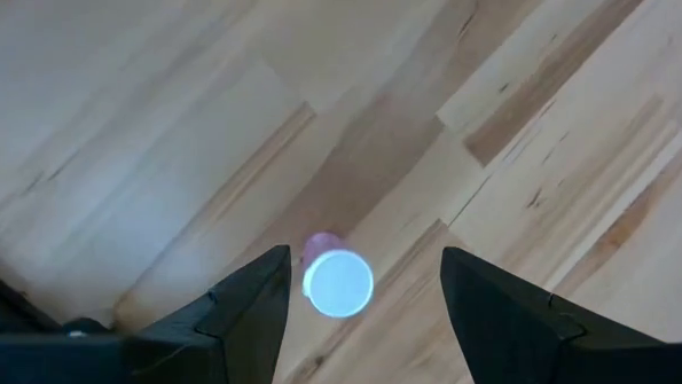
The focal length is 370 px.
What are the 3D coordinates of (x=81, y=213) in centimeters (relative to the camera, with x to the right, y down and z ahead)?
(-13.6, 1.1, 19.2)

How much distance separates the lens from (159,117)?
194mm

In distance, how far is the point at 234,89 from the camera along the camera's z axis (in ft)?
0.65

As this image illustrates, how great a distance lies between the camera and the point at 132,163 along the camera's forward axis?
7.65 inches

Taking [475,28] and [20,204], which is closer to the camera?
[20,204]

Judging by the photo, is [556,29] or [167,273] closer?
[167,273]

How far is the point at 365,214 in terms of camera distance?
217mm

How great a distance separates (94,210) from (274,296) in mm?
159

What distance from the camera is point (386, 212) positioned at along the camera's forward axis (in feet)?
0.72

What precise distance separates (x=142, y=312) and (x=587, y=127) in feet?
0.95

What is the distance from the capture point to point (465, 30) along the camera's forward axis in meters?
0.22

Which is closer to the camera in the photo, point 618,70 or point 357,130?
point 357,130

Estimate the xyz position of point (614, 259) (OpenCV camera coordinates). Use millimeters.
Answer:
(185, 46, 248)

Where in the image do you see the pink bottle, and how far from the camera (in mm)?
[337,281], 162 mm

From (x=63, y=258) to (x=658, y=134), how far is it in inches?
14.42

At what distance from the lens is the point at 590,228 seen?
0.24 metres

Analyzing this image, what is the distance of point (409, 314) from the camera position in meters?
0.23
